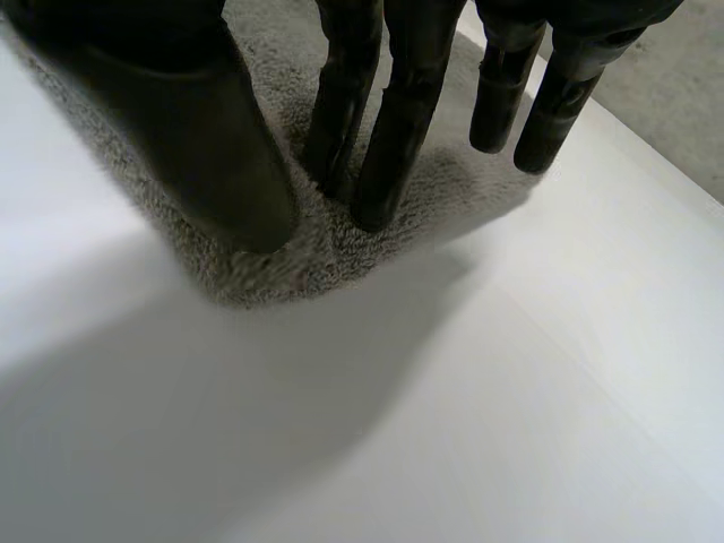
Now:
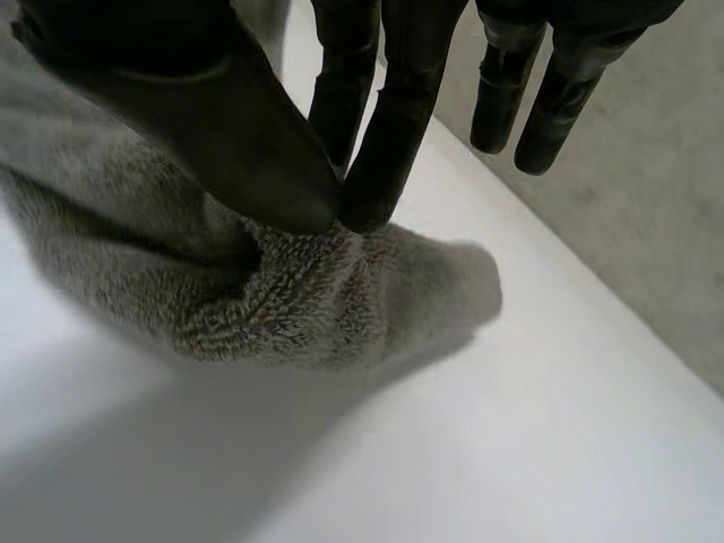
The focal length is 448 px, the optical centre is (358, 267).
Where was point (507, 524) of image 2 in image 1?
[554, 379]
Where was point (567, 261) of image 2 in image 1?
[612, 128]
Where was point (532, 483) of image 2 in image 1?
[580, 341]
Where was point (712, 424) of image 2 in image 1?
out of view
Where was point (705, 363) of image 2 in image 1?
out of view
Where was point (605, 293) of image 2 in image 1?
[657, 159]
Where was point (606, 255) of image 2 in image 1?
[658, 117]
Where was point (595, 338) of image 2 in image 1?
[647, 201]
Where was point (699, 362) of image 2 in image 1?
out of view
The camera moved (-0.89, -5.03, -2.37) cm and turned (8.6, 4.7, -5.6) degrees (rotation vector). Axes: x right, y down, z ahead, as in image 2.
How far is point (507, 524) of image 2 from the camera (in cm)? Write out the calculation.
Same point in image 1: (554, 379)
Lens distortion: small
With the camera's turn undone = (554, 379) rotated by (-8.6, -4.7, 5.6) degrees = (505, 467)
Parallax in y = 467 − 524 = -57 px
Pixels from centre = 467 − 267 = 200 px
Depth = (focal length × move down − pixels from centre × move ahead) / parallax = (448 × (-5.03) − 200 × (-2.37)) / (-57) = (-2253.44 − (-474)) / (-57) = -1779.44 / (-57) = 31.2 cm
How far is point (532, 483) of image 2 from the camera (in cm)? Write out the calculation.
Same point in image 1: (580, 341)
Lens distortion: small
With the camera's turn undone = (580, 341) rotated by (-8.6, -4.7, 5.6) degrees = (532, 428)
Parallax in y = 428 − 483 = -55 px
Pixels from centre = 428 − 267 = 161 px
Depth = (focal length × move down − pixels from centre × move ahead) / parallax = (448 × (-5.03) − 161 × (-2.37)) / (-55) = (-2253.44 − (-381.57)) / (-55) = -1871.87 / (-55) = 34.0 cm
